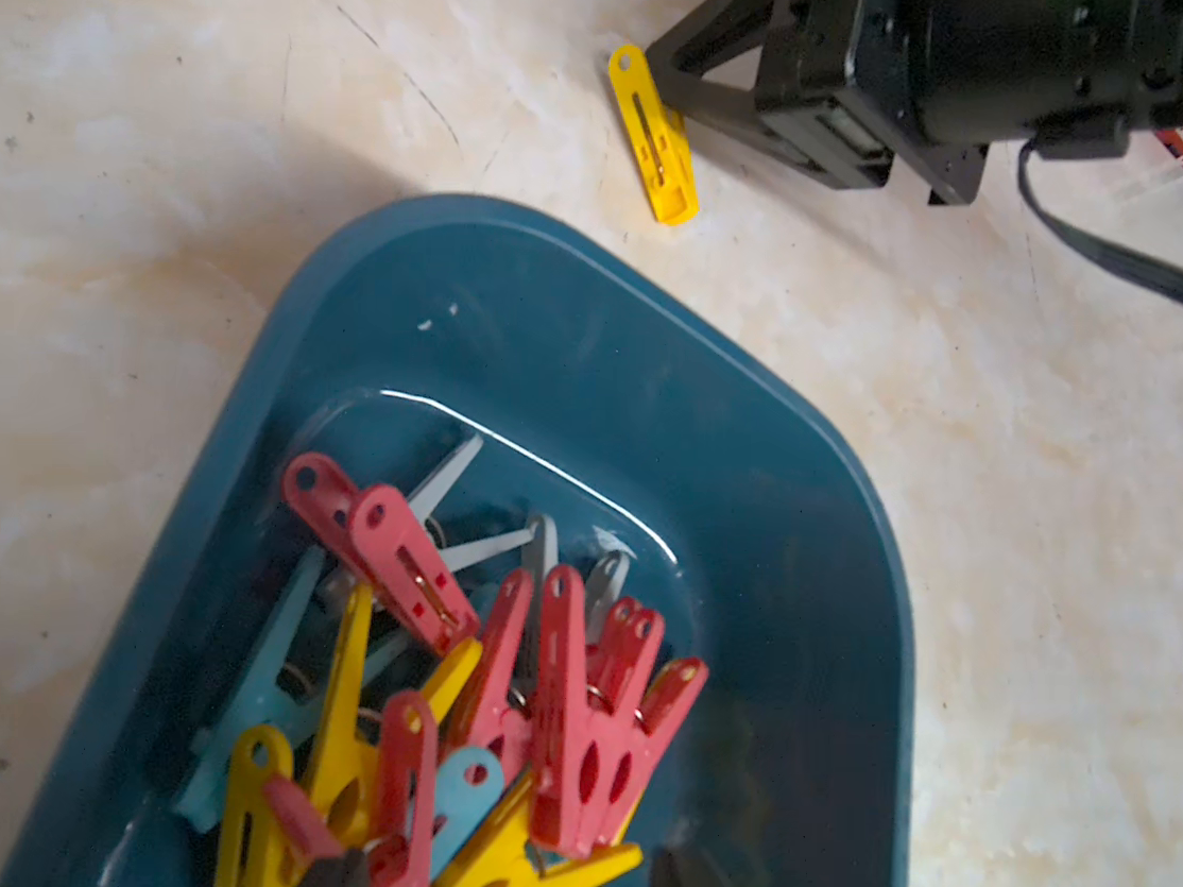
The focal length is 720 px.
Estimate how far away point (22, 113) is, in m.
0.156
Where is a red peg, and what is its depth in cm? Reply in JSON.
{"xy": [490, 723], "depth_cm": 15.6}
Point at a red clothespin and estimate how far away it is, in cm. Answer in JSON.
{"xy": [370, 529], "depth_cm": 13.8}
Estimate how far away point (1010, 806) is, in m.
0.295
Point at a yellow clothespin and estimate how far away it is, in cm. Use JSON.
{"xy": [653, 126], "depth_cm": 24.6}
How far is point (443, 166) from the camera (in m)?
0.211
